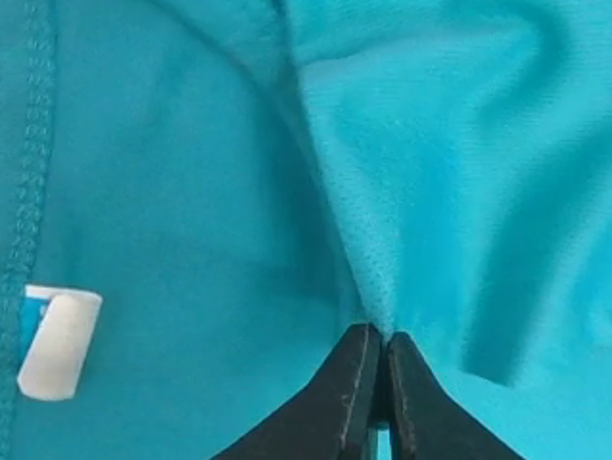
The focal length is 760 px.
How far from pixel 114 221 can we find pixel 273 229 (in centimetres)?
3.4

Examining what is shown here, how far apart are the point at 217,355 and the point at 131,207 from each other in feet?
0.126

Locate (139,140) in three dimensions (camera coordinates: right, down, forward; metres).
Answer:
(-0.034, -0.018, 0.162)

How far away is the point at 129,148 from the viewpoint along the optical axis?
0.162 m

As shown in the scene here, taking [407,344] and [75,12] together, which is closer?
[407,344]

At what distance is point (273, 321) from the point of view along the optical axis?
17.3cm

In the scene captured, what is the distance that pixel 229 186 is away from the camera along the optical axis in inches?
6.54

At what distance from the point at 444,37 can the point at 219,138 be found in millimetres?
51

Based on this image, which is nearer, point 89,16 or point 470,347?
point 89,16

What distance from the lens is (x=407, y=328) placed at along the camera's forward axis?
0.167m

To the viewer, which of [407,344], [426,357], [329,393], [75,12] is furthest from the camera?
[426,357]

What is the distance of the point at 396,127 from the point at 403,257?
0.091 feet

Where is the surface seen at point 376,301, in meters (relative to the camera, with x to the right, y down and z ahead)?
(0.015, 0.015, 0.157)

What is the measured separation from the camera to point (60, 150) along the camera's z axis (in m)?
0.160

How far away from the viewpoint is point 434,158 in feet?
0.521

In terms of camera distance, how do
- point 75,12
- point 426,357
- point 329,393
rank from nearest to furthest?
point 329,393 < point 75,12 < point 426,357

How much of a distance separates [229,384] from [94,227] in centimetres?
4.6

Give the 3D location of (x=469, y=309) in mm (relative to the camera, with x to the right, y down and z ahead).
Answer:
(38, 19, 172)

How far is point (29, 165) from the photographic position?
159 mm

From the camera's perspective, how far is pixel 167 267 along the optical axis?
0.169 metres

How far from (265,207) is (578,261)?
71 mm

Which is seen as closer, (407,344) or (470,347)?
(407,344)

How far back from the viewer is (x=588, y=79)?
0.507ft
